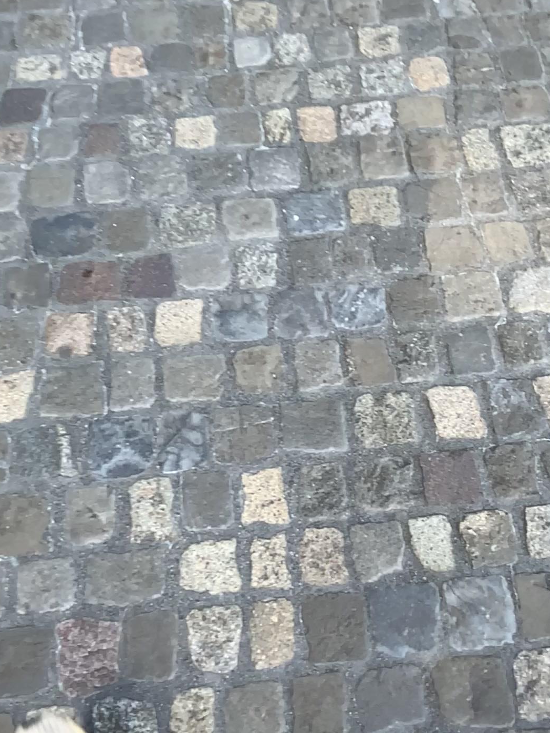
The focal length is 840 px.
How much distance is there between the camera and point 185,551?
1.28m

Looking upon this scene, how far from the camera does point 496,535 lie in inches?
50.4

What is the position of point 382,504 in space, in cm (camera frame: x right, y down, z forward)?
(17, 21, 131)

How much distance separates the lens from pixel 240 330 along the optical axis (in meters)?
1.44

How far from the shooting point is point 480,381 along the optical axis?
4.58 feet

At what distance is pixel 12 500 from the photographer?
133cm

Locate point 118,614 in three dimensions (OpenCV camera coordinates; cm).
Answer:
(-23, 36, 125)

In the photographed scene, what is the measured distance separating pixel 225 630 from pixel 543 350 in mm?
697

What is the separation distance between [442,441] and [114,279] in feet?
2.08

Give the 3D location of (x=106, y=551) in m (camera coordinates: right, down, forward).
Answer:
(-0.25, 0.28, 1.29)

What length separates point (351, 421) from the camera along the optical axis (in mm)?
1366

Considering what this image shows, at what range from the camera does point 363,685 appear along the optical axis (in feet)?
3.91

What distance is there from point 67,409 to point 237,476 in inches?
11.9

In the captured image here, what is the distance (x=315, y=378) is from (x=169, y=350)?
253 mm

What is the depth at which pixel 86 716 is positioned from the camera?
1.18 m

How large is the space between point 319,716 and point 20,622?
17.8 inches

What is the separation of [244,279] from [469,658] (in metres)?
0.72

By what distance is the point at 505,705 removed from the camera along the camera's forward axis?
1.18m
